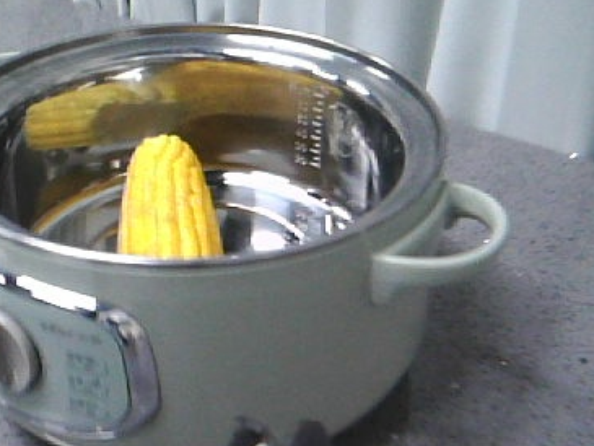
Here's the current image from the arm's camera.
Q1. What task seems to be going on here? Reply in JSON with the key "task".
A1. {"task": "putting corn into a pot or taking it out"}

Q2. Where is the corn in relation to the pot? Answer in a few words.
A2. Inside the pot

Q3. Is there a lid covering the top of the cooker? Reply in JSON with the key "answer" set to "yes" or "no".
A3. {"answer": "no"}

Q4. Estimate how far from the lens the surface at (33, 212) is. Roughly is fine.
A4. 42 cm

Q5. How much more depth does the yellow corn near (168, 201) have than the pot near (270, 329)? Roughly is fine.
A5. 9 cm

